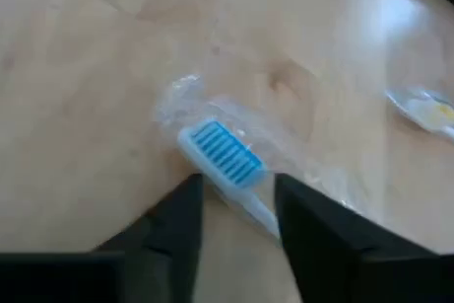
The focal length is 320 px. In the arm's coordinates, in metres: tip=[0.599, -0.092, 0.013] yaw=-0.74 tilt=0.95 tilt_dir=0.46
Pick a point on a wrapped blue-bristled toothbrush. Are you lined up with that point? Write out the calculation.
Wrapped blue-bristled toothbrush: pixel (224, 157)
Where the gripper would land, going straight down: (235, 184)
Error right in the picture ≈ -0.005 m
Error up in the picture ≈ 0.007 m
Picture right, in the arm's axes = (cos(yaw), sin(yaw)) = (cos(-0.74), sin(-0.74)) = (0.738, -0.674)
Picture up, in the arm's axes = (-sin(yaw), cos(yaw)) = (0.674, 0.738)
Move = error right × picture right + error up × picture up = -0.005 × (0.738, -0.674) + 0.007 × (0.674, 0.738) = (0.001, 0.009) m
New position = tip + move = (0.599, -0.092) + (0.001, 0.009) = (0.600, -0.083) m
Length of the move = √(0.001² + 0.009²) = 0.009 m
Lined up (within 0.02 m)? 0.009 < 0.02, so yes
